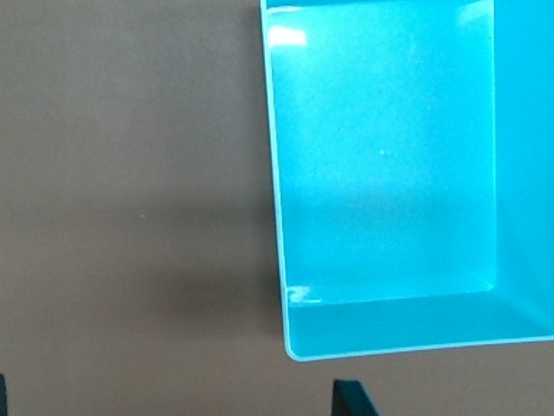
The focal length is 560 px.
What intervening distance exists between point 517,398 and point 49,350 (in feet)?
1.614

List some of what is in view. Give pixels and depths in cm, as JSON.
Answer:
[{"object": "blue box", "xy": [530, 132], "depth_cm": 51.5}]

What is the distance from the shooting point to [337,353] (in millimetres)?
483

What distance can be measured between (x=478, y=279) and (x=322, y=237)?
165 millimetres

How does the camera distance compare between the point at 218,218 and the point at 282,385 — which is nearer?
the point at 218,218

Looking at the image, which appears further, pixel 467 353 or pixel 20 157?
pixel 467 353

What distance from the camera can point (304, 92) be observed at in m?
0.536

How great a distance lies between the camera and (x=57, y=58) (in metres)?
0.504

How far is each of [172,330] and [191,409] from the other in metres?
0.089

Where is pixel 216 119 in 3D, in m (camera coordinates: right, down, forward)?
(-0.059, -0.085, 0.532)

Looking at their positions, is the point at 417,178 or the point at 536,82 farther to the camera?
the point at 417,178

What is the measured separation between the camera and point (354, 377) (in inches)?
23.38

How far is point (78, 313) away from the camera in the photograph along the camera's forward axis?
0.548 meters

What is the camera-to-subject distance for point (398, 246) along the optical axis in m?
0.573

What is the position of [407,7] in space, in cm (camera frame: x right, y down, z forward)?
(12.2, -18.9, 53.4)

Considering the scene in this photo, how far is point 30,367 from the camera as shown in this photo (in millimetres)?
552

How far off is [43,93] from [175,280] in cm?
22.4

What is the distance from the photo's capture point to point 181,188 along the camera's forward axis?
1.770ft
